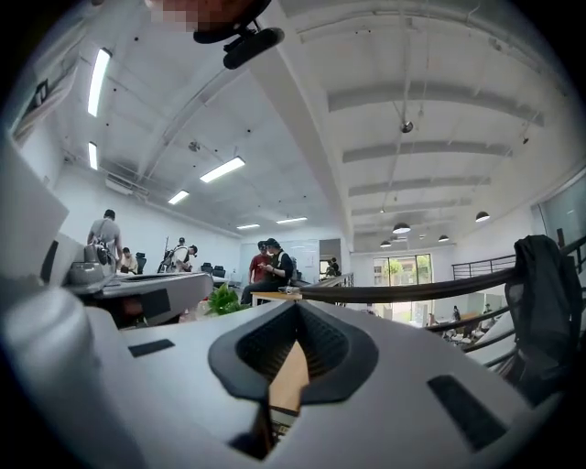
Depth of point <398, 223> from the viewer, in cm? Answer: 347 cm from the camera.
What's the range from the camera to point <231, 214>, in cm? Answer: Maybe 674 cm.
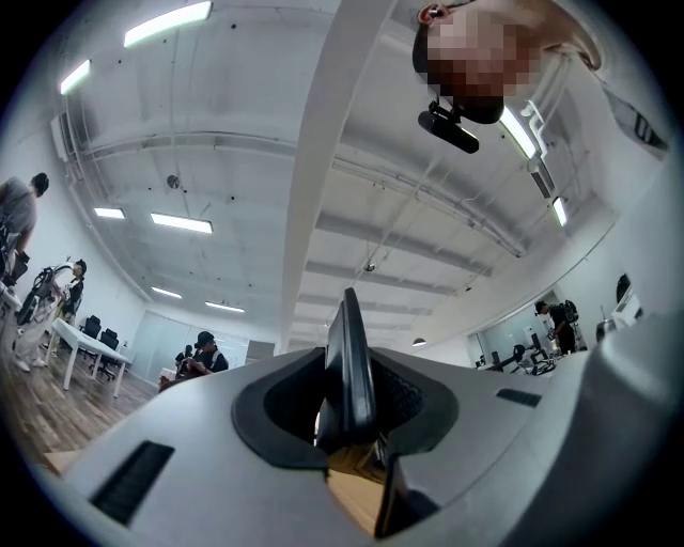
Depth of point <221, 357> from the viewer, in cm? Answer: 174 cm from the camera.
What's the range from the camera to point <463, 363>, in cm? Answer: Maybe 486 cm.
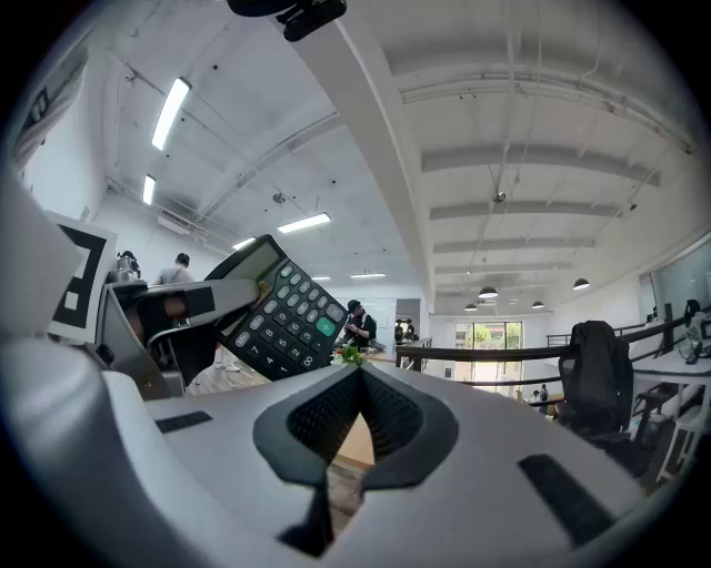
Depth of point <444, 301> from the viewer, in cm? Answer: 720 cm from the camera.
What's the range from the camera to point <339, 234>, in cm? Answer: Maybe 487 cm.
